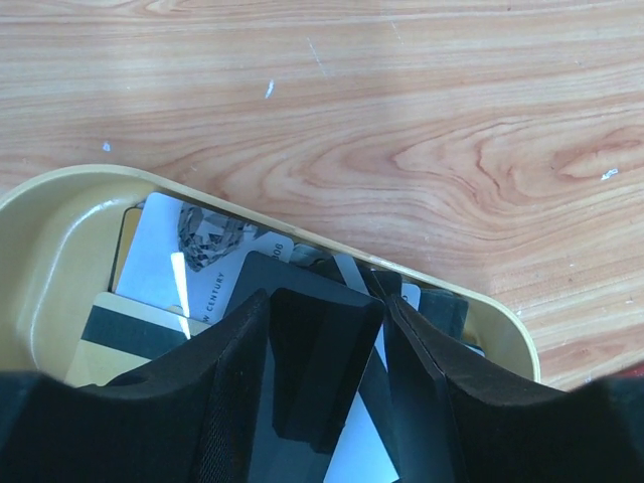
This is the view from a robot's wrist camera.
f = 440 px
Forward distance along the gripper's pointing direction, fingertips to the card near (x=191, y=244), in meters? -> Roughly 0.015 m.
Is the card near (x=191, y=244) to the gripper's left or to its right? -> Looks like left.
